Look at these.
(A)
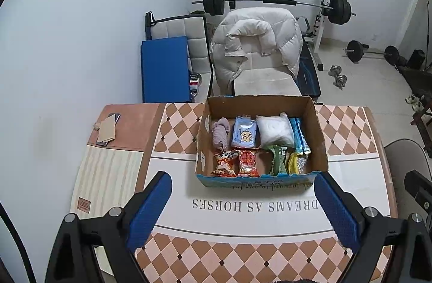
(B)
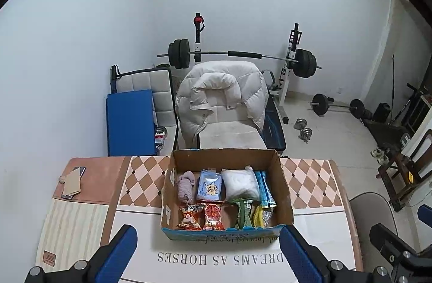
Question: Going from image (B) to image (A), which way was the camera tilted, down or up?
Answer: down

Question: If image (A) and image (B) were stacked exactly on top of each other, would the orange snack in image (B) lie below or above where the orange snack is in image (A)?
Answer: below

